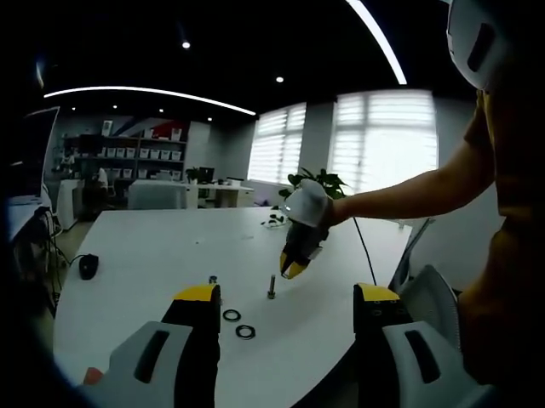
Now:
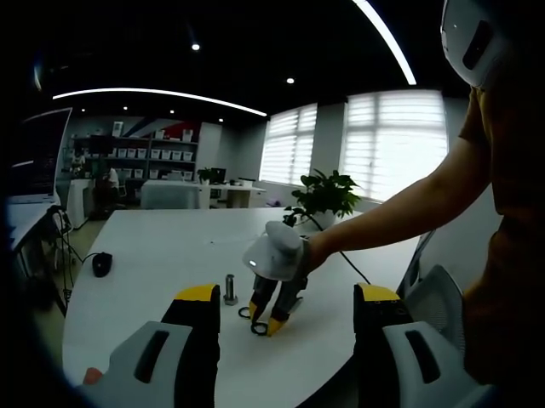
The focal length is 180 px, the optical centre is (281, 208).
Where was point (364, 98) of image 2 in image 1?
[353, 97]
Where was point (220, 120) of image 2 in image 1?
[209, 119]
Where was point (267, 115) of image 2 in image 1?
[256, 114]
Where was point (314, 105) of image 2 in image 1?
[303, 104]
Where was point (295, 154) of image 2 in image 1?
[284, 153]
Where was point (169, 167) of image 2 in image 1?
[158, 166]
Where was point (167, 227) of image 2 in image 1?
[155, 227]
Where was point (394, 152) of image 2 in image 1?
[383, 151]
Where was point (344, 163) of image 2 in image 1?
[332, 162]
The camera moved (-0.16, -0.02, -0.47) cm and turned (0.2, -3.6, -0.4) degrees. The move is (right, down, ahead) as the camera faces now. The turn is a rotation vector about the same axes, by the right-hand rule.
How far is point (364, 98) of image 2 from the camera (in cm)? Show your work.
Match in image 1: (353, 97)
Lens distortion: too large to triangulate
Depth by eye ≈ 239.2 cm
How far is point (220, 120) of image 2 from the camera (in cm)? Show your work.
Match in image 1: (209, 119)
Lens distortion: too large to triangulate
Depth by eye ≈ 471.4 cm
